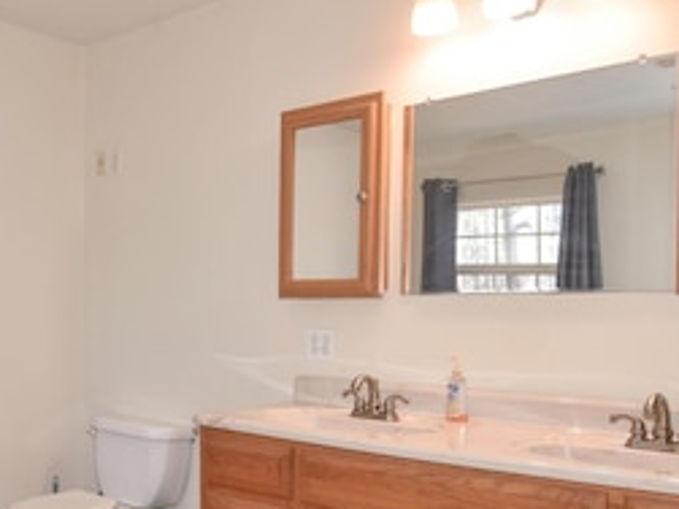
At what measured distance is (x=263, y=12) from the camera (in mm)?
2984

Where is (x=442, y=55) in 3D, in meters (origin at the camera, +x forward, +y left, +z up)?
(2.60, -0.27, 0.59)

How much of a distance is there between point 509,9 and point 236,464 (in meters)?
1.45

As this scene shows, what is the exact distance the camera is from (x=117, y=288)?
3.33 metres

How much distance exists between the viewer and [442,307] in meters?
2.53

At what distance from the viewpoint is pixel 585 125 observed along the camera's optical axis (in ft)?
7.71

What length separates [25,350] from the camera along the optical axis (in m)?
3.14

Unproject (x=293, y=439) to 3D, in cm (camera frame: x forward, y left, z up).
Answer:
(214, 13, -51)

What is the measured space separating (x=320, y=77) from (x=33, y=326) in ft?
5.10

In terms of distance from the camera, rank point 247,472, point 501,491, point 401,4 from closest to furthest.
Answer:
point 501,491 → point 247,472 → point 401,4

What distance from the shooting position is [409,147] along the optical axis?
2.61 m

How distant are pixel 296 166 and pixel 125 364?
1150 mm

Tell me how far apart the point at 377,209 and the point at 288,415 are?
71 centimetres

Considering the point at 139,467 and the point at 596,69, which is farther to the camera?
the point at 139,467

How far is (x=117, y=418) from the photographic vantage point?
10.3 feet

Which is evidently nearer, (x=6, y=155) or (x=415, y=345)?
(x=415, y=345)

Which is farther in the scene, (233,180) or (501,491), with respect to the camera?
(233,180)

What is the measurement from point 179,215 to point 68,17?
3.04ft

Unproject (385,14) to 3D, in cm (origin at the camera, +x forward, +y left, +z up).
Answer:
(272, -11, 75)

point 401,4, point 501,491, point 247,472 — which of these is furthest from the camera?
point 401,4

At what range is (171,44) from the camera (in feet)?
10.6

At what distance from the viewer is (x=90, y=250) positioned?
343 centimetres

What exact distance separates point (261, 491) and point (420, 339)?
0.71 metres
